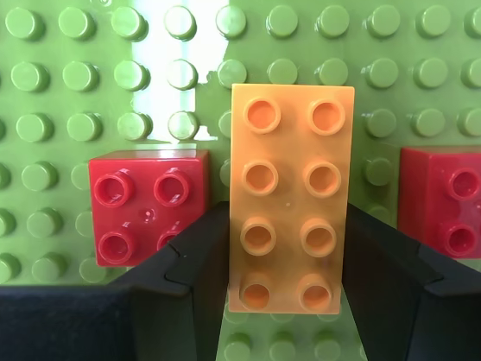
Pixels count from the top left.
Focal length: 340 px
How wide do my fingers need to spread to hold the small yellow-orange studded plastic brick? 3.2 centimeters
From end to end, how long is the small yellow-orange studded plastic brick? 6.6 centimeters
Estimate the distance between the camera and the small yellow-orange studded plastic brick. 9.4 centimeters
